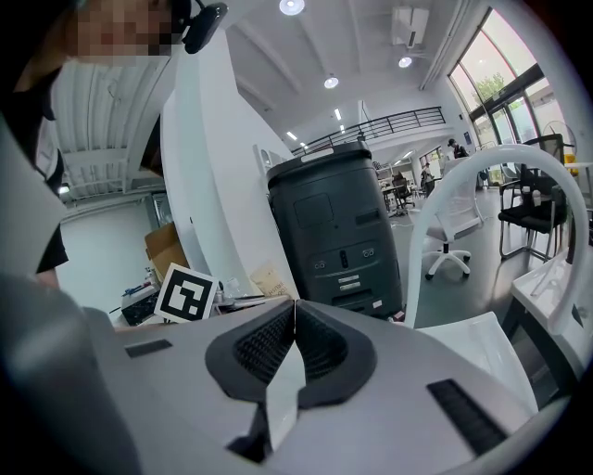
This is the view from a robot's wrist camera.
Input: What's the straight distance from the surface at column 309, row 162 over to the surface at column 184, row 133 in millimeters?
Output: 481 mm
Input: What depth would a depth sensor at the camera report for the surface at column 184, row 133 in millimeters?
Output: 357 mm
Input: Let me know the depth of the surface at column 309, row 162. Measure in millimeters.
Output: 502 mm
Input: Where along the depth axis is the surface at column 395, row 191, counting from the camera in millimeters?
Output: 3754 mm
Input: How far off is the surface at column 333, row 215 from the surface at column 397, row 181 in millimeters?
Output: 4757 mm
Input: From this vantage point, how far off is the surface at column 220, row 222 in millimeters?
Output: 382 mm
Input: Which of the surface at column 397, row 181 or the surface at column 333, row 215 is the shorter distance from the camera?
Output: the surface at column 333, row 215
